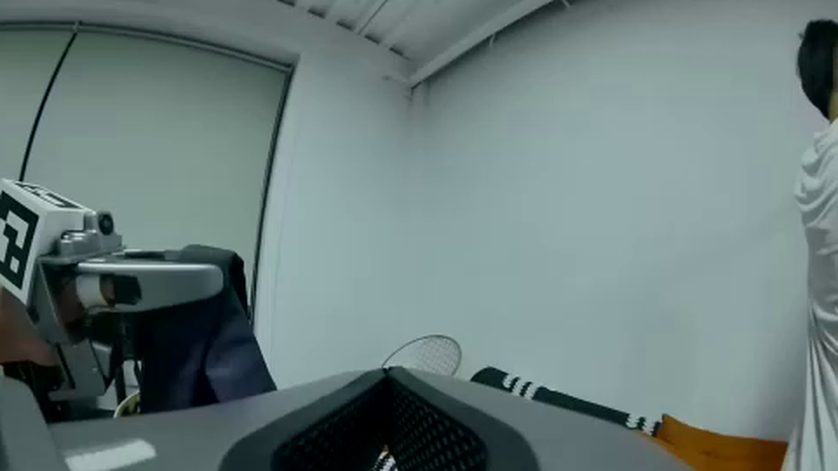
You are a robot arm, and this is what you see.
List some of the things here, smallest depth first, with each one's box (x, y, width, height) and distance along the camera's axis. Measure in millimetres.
- black striped fabric: [472, 366, 190, 70]; 1170 mm
- badminton racket: [382, 335, 80, 42]; 1687 mm

